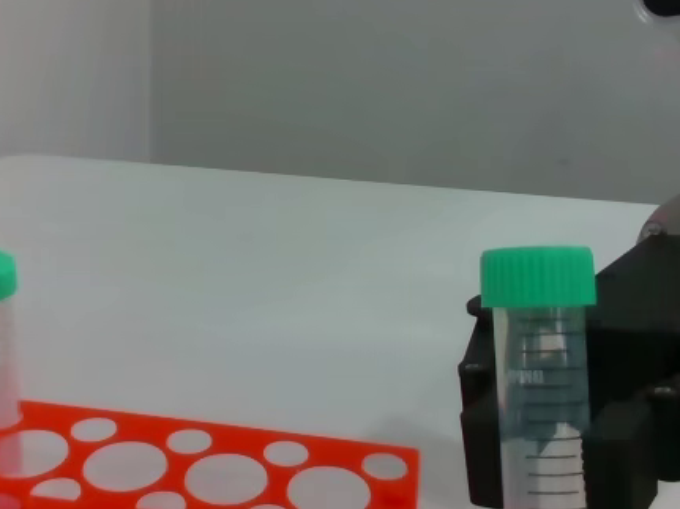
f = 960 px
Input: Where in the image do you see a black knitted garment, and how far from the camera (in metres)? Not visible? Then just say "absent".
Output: absent
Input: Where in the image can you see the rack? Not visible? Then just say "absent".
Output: (401, 500)
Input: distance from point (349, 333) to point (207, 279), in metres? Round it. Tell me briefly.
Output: 0.10 m or so.
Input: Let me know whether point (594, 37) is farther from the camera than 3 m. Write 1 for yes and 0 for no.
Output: 0
